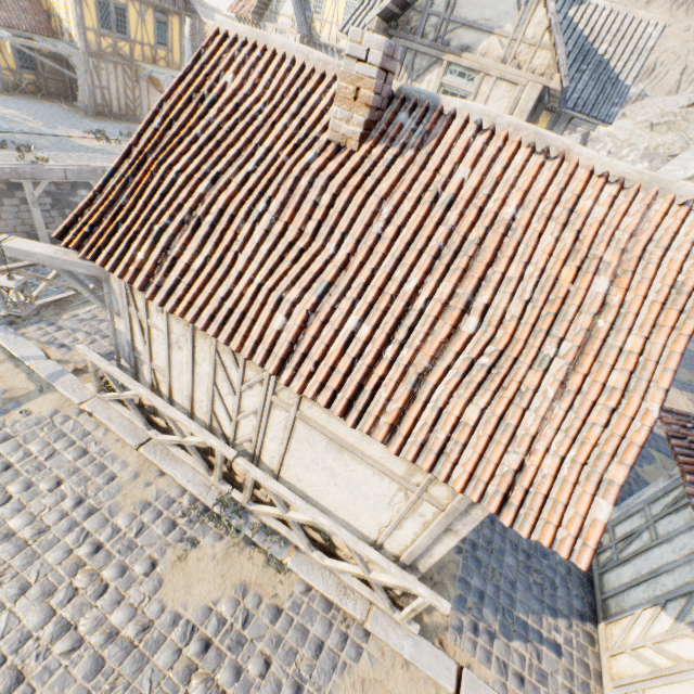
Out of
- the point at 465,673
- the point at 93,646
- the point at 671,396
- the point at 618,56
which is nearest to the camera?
the point at 93,646

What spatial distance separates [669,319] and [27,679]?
7968 millimetres

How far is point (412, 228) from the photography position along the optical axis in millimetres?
4324

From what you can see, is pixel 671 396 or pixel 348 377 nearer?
pixel 348 377

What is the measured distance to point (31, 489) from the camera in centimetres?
514

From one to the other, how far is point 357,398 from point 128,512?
13.5ft

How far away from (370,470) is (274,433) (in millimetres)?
1481

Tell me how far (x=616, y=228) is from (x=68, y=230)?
7.27m

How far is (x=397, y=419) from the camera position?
152 inches

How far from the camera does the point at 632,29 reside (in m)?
11.2

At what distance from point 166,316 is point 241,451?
2.40 m

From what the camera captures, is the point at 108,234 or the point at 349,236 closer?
the point at 349,236

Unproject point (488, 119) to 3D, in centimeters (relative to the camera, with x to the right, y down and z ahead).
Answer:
(184, -295, 451)

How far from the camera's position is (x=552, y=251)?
4066 mm

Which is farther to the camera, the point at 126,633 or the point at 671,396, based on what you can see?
the point at 671,396

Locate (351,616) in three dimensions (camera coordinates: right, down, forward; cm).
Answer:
(7, 390, 502)

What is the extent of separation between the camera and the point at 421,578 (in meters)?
5.71

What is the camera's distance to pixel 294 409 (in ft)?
14.6

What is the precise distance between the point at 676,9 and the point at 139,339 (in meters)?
124

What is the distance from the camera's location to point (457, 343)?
397cm

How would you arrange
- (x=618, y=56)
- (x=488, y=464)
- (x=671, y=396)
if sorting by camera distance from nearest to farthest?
(x=488, y=464), (x=618, y=56), (x=671, y=396)

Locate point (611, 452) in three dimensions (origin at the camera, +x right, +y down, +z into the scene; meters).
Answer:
(2.66, 1.06, 3.49)

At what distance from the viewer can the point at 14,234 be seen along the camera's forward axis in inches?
531
